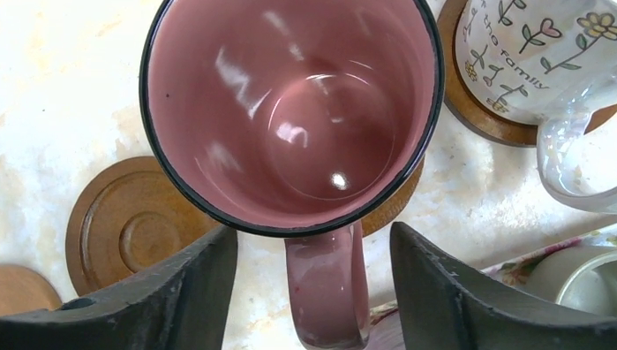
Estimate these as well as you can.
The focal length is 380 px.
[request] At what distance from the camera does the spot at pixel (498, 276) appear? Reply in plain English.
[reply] Close to 20.4 cm.
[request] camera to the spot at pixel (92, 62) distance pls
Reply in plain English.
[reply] Estimated at 26.1 cm.
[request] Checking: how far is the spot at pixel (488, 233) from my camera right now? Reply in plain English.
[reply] Around 21.1 cm.
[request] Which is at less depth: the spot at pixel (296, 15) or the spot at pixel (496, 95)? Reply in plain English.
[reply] That would be the spot at pixel (296, 15).
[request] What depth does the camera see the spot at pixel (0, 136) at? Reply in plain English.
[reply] About 27.0 cm from the camera.
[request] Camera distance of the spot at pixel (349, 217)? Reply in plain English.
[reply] The spot at pixel (349, 217) sits about 10.1 cm away.
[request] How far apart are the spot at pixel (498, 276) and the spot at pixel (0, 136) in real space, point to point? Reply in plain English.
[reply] Roughly 33.4 cm.
